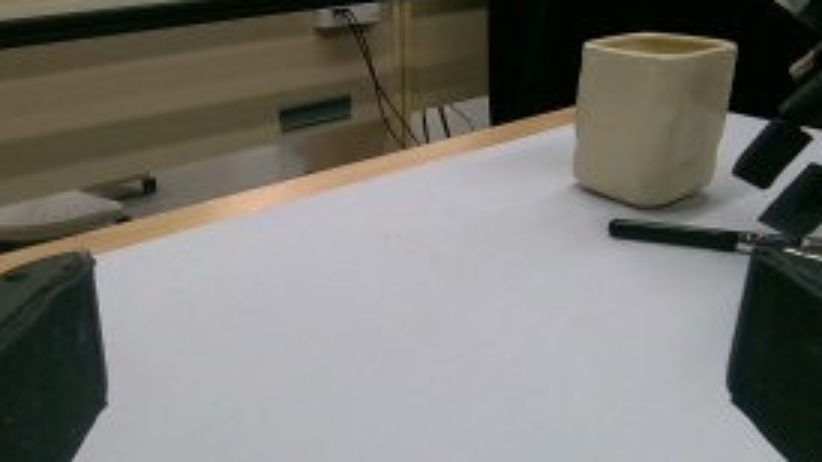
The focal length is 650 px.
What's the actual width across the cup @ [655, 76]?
Somewhere near 0.095 m.
